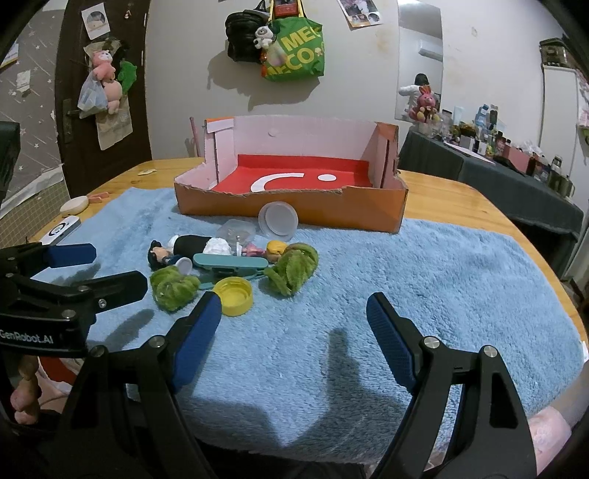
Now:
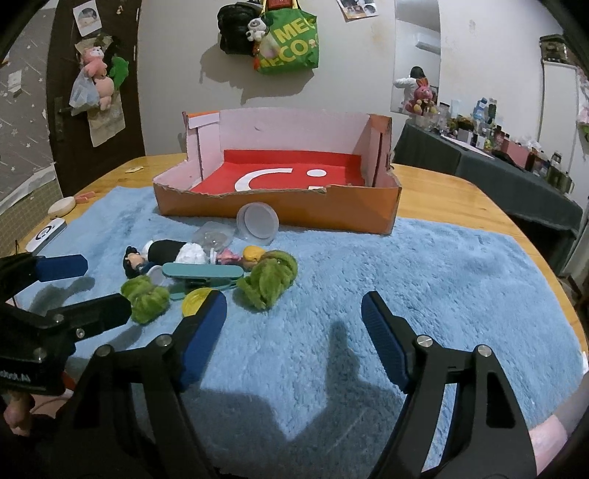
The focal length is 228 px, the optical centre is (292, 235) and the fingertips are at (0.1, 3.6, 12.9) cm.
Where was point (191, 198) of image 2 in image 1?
[214, 197]
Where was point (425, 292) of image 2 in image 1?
[432, 282]
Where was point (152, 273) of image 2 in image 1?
[180, 264]
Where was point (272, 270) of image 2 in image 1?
[297, 259]
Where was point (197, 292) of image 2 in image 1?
[226, 281]
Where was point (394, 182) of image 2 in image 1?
[401, 185]
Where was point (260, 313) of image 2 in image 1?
[286, 299]
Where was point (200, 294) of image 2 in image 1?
[229, 283]
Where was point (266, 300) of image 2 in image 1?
[292, 286]
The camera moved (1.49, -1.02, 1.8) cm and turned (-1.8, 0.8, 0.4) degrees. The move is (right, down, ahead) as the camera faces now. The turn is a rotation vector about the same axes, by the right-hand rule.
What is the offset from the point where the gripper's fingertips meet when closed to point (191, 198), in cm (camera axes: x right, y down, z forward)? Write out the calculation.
Same point in image 1: (214, 197)
Lens distortion: too large to triangulate
Depth by eye ≈ 21.7 cm
Right of the camera ≈ -10.5 cm
Down from the camera ≈ -3.9 cm
From the fingertips = (right, down, depth) − fingertips = (-10.5, -3.9, 21.7) − (0.1, 3.6, 12.9) = (-10.6, -7.5, 8.8) cm
If I closed now, would that point be between the fingertips? no
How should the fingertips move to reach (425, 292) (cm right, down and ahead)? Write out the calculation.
Same point in image 1: (432, 282)
Lens distortion: noticeable, but triangulation still works here
Corrected for the turn = (432, 282) rotated by (1.8, -0.8, -0.4) degrees = (427, 273)
Parallax in y = 273 − 292 = -19 px
Pixels from centre = 273 − 235 = 38 px
Depth = (focal length × move down − pixels from centre × move ahead) / parallax = (228 × (-1.02) − 38 × 1.8) / (-19) = (-232.56 − 68.4) / (-19) = -300.96 / (-19) = 15.8 cm
Right of the camera ≈ 10.8 cm
Down from the camera ≈ 4.6 cm
From the fingertips = (right, down, depth) − fingertips = (10.8, 4.6, 15.8) − (0.1, 3.6, 12.9) = (10.7, 1.0, 2.9) cm
If I closed now, would that point be between the fingertips? no
